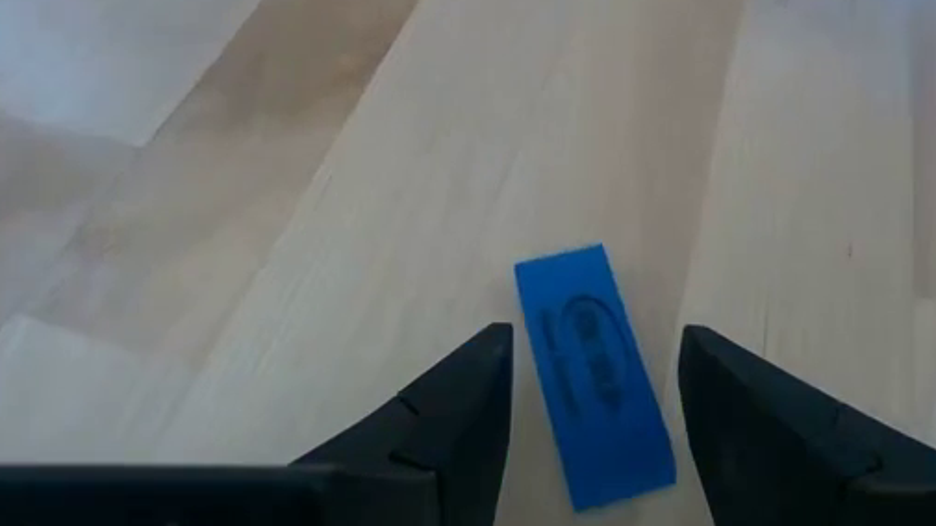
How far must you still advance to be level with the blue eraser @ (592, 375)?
0.7 cm along the approach axis.
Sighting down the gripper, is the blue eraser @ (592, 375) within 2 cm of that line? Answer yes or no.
Yes.
